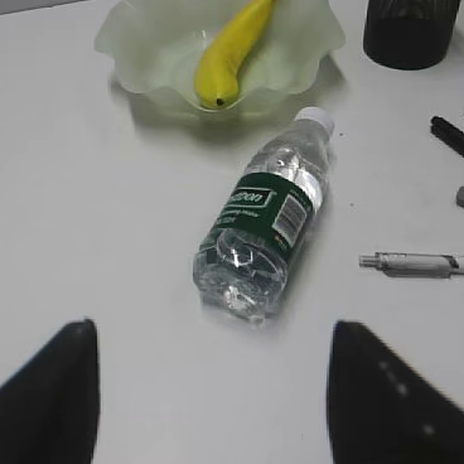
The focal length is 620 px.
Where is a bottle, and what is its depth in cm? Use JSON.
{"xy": [254, 237], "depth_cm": 37.8}
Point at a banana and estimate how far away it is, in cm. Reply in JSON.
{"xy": [214, 77], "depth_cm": 48.5}
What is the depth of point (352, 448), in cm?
10.2
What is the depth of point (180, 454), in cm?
34.5
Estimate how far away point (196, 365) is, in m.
0.381
